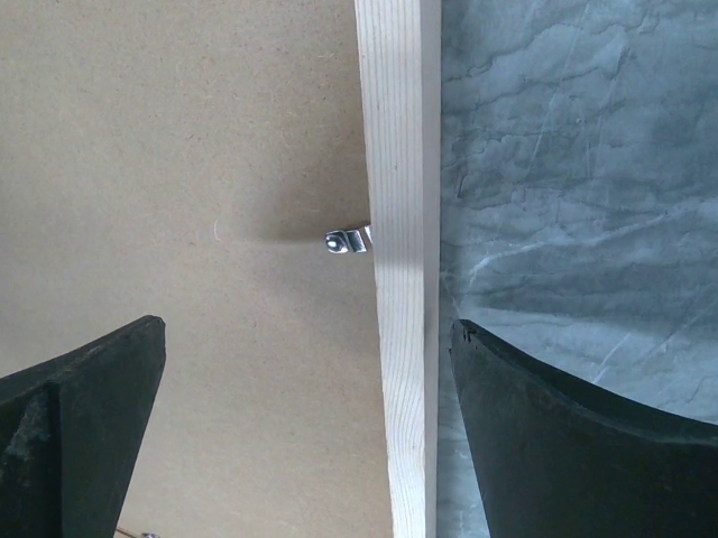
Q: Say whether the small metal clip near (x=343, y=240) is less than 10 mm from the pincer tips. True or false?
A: False
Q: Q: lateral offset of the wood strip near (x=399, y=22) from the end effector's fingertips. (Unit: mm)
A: right 23
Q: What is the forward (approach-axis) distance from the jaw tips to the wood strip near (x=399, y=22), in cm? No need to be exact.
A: 3
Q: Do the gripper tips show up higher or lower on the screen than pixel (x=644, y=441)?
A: Higher
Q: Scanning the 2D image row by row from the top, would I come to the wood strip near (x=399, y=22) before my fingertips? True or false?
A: True
